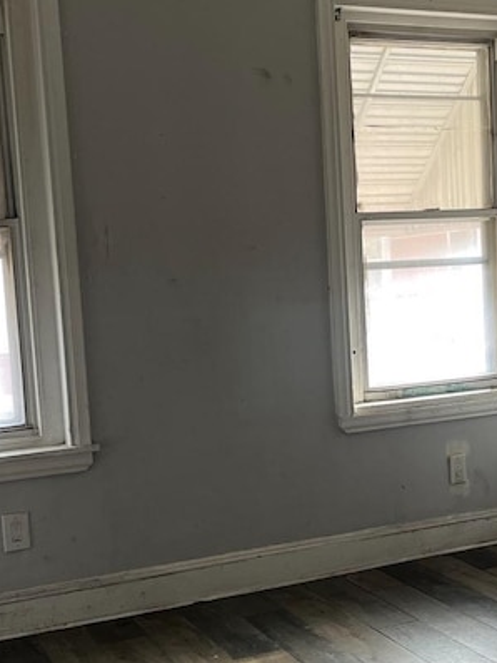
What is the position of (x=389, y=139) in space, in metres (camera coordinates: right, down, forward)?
(0.58, -0.79, 4.33)

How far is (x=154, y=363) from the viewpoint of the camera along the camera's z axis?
393cm

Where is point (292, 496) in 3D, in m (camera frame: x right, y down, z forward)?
(0.18, 0.65, 4.15)

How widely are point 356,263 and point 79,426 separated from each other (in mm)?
1264

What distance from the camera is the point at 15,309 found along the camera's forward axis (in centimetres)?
383

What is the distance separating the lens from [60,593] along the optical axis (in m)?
3.83

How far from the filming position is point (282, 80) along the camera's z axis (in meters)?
4.08

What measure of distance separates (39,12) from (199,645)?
7.31 feet

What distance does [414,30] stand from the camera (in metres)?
4.38

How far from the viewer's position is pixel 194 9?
12.9 feet

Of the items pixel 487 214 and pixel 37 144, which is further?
pixel 487 214

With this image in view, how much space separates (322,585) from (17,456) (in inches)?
50.0

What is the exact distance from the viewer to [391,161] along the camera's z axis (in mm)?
4325

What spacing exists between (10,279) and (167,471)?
2.93ft

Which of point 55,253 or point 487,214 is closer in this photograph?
point 55,253

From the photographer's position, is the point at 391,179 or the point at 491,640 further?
the point at 391,179

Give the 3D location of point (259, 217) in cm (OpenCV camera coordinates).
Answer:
(4, -43, 405)

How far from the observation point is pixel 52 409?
12.6 feet

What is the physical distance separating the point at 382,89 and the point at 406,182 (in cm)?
39

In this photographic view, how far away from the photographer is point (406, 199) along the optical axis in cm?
435

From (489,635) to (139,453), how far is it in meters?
1.41
